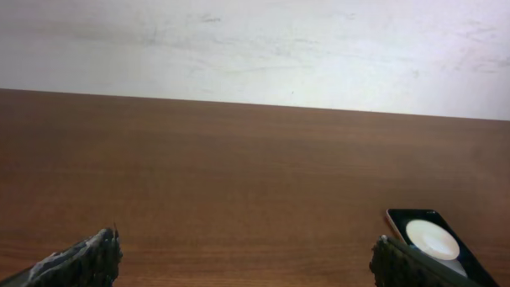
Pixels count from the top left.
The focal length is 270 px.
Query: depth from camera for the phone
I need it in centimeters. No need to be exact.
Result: 33
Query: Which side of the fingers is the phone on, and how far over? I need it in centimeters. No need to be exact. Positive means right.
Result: +21
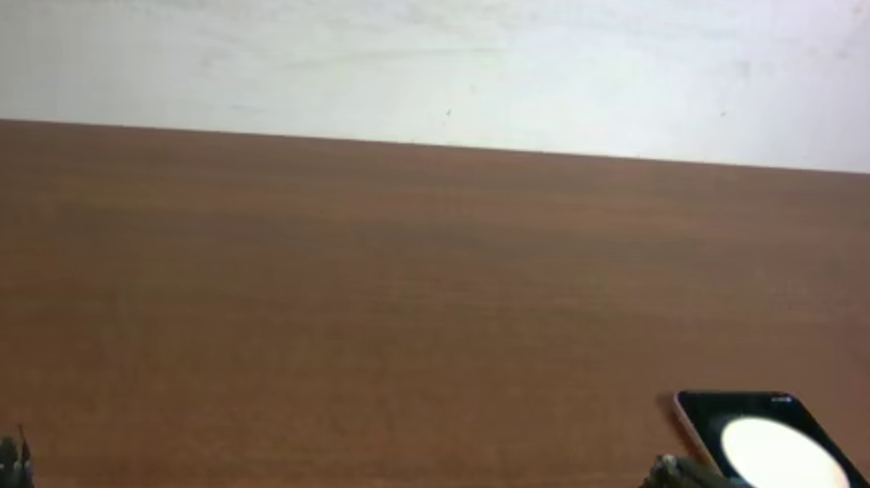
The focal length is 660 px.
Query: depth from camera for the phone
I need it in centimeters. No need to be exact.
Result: 33
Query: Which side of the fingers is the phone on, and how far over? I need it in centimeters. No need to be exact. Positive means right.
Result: +21
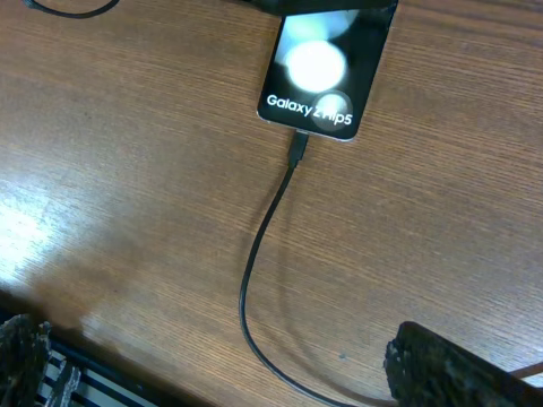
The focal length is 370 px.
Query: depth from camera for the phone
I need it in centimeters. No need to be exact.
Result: 25
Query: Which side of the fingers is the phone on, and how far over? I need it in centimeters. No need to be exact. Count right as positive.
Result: +8
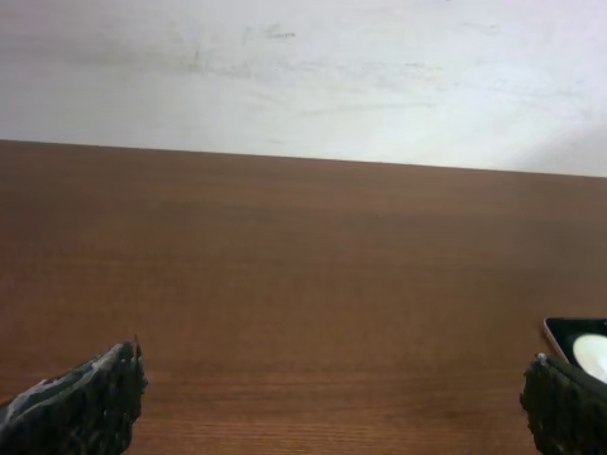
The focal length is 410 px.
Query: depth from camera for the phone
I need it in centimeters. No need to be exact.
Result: 34
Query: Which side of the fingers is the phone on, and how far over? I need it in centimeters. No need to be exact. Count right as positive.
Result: +21
